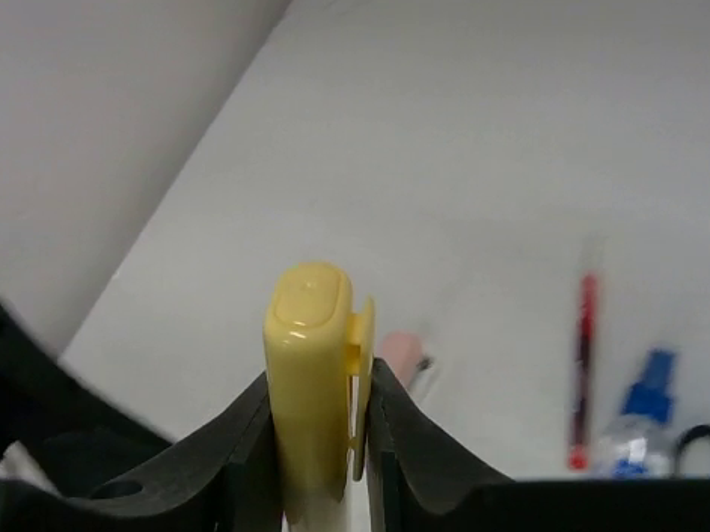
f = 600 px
Give me the range from the camera to the yellow stick at (311, 326). (in millimeters) Just the number.
Answer: 102
The spot at (52, 35) is less than 1200 mm from camera, true?
Answer: yes
Compute the depth of the spot at (480, 282) in camera coordinates. (in millimeters) Just the number.
Answer: 398
The spot at (148, 51) is how far from the yellow stick at (311, 326) in millimeters? Just the number.
Answer: 678
Checking: how far is the spot at (430, 452) from my camera right now in millimeters? Just the number.
Answer: 86
From where this photo was taken, how far away is the spot at (148, 51) in millimeters? Just the number.
Answer: 687
